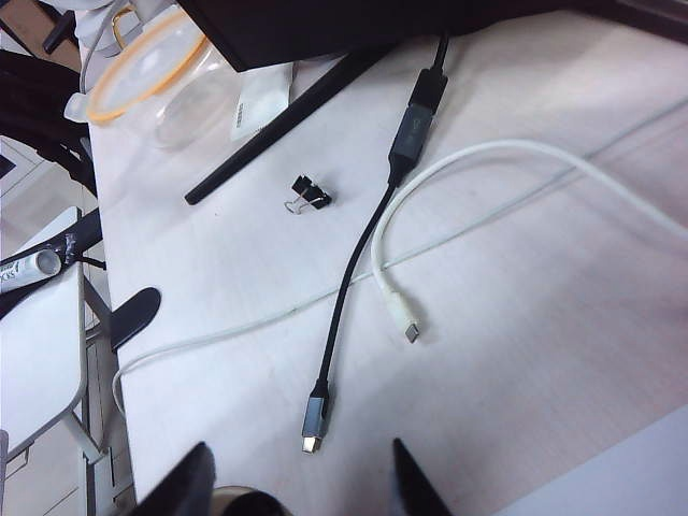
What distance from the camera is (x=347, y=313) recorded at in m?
0.295

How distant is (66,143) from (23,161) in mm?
2018

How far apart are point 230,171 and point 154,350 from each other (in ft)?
0.555

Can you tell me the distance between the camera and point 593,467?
0.195 m

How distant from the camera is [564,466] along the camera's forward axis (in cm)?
20.0

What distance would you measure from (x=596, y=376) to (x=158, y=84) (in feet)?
1.326

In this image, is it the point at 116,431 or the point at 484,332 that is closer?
the point at 484,332

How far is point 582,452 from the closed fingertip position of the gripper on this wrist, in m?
0.152

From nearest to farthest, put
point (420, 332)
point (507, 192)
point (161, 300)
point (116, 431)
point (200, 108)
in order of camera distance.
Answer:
point (420, 332), point (507, 192), point (161, 300), point (200, 108), point (116, 431)

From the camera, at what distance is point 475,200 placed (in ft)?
0.965

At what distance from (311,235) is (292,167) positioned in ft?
0.275

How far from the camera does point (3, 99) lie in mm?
1222

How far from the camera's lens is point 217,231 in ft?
1.329

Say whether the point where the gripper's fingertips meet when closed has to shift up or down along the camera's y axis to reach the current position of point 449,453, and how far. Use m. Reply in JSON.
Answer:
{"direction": "down", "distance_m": 0.053}

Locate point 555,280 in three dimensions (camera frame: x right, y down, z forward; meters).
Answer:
(0.102, 0.012, 0.244)

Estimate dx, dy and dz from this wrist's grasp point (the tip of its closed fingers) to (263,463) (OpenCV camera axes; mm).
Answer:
(-38, 76, 172)

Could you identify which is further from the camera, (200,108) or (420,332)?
(200,108)

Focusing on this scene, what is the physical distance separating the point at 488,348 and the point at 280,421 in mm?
123

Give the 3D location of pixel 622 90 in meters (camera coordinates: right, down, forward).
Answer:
(0.159, -0.096, 0.286)

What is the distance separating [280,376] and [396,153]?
16.3 centimetres

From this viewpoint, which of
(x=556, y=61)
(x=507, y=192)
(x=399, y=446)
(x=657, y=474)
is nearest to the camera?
(x=657, y=474)

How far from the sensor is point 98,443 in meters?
1.484

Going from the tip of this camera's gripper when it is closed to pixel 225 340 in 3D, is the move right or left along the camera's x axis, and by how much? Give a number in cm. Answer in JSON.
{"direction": "left", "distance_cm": 7.6}

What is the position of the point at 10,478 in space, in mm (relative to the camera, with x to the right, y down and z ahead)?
(-1139, 746, 1628)

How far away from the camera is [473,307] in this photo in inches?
10.13

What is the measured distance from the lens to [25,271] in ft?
4.089

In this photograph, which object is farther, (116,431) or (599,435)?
(116,431)
